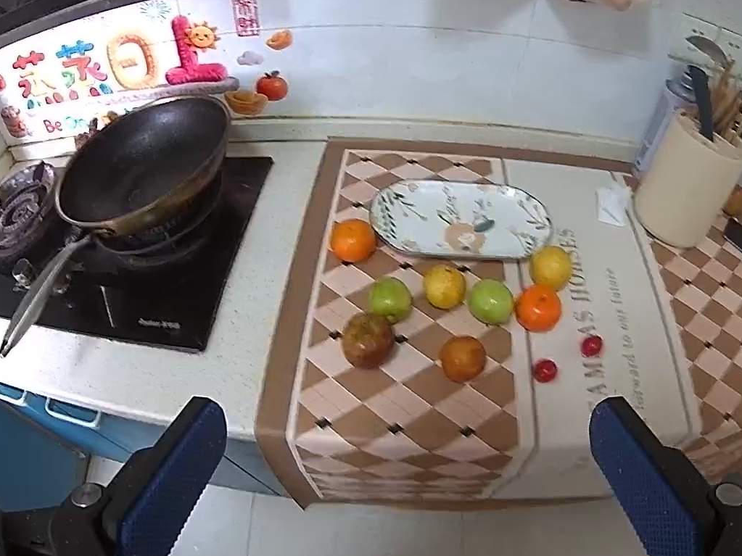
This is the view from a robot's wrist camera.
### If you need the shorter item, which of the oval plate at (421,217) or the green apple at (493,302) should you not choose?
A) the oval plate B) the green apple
A

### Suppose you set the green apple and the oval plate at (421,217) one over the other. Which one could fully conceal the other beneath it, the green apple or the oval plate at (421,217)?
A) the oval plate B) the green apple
A

